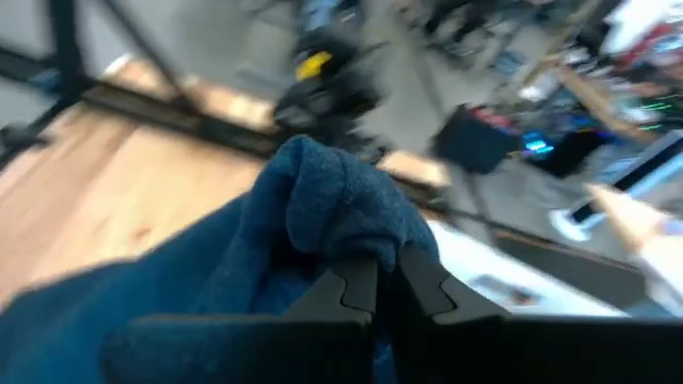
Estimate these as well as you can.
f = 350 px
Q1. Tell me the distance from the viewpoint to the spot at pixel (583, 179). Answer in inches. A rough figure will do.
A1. 120 in from the camera.

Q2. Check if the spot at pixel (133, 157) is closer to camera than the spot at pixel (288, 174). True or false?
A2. false

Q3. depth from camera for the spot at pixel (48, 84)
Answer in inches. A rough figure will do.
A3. The depth is 22 in.

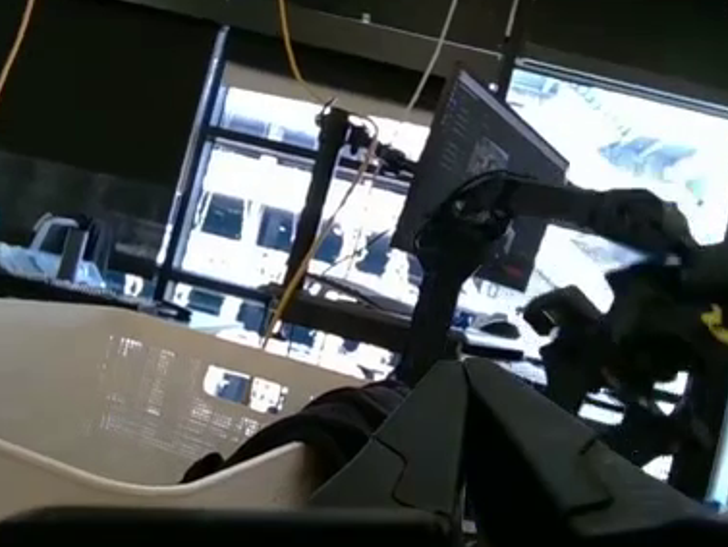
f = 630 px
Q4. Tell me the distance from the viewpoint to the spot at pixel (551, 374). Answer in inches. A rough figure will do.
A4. 19 in from the camera.

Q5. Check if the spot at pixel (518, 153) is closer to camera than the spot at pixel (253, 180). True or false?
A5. true

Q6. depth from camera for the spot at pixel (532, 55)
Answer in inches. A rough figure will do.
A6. The depth is 135 in.

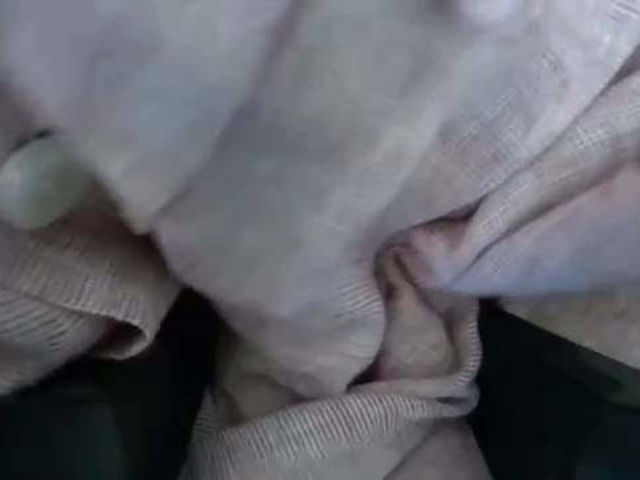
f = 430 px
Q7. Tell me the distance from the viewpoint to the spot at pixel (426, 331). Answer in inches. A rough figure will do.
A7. 5 in from the camera.

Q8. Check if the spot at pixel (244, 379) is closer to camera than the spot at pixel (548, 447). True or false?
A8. false

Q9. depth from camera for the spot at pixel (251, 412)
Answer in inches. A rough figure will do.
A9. The depth is 5 in.

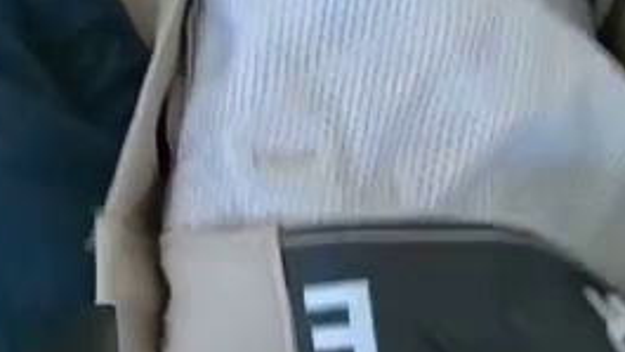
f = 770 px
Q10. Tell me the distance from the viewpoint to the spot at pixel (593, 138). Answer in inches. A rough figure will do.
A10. 7 in from the camera.

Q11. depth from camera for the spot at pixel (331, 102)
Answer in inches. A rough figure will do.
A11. The depth is 6 in.

